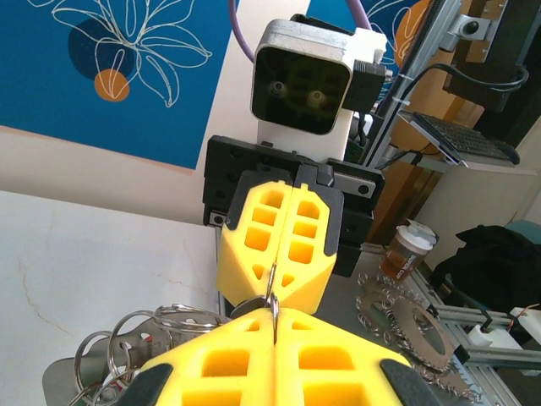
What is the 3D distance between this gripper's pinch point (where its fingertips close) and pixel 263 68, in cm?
10.5

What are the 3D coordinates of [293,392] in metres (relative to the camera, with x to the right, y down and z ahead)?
(0.004, 0.033, 0.056)

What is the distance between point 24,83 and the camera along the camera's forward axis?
1.964 feet

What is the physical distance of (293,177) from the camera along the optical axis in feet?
0.562

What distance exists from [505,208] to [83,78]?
2.186 m

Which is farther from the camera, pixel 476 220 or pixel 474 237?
pixel 476 220

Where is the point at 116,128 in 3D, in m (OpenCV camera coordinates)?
(-0.312, -0.148, 0.666)

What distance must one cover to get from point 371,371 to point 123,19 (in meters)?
0.678

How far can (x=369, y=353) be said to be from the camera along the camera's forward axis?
0.220 ft

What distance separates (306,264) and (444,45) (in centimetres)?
71.5

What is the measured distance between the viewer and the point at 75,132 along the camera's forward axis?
2.154ft

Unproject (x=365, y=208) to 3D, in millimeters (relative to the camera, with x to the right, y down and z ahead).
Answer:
(55, 3, 192)

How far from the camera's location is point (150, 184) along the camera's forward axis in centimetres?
74.0

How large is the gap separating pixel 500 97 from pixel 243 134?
0.473 m

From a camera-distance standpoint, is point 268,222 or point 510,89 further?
point 510,89

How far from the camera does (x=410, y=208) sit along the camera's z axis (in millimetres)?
1176

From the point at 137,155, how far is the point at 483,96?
2.240ft

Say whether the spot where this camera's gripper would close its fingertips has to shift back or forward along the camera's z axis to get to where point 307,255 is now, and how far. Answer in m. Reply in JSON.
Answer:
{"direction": "forward", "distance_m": 0.048}

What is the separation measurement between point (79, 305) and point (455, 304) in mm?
1781

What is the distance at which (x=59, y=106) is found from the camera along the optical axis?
628 millimetres

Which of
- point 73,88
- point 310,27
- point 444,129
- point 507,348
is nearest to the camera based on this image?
point 310,27

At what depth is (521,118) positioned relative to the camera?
4.745 feet

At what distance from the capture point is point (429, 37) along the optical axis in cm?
65.2

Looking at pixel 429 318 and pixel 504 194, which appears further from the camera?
pixel 504 194

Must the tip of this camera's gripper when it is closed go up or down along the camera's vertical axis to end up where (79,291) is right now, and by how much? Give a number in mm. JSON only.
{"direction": "down", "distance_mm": 108}

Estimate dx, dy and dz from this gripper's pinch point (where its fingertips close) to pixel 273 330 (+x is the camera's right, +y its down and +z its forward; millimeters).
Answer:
(-1, -5, -16)

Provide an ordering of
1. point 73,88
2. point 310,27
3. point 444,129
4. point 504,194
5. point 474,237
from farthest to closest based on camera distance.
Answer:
point 504,194, point 474,237, point 444,129, point 73,88, point 310,27
